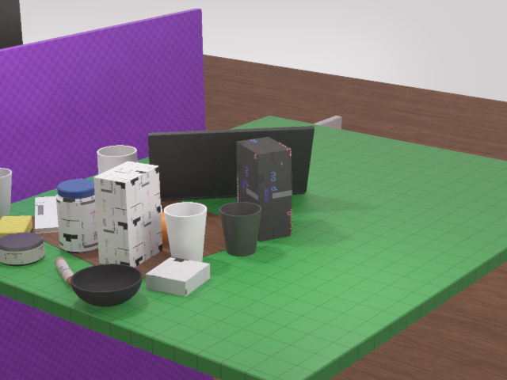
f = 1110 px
the bowl near (106,282) depth estimate (meters)	1.9
distance between the bowl near (106,282) and the jar near (77,216) (meters)	0.2
the box near (177,276) distance from viewpoint (meters)	1.8
the laptop near (215,160) camera depth (meters)	2.2
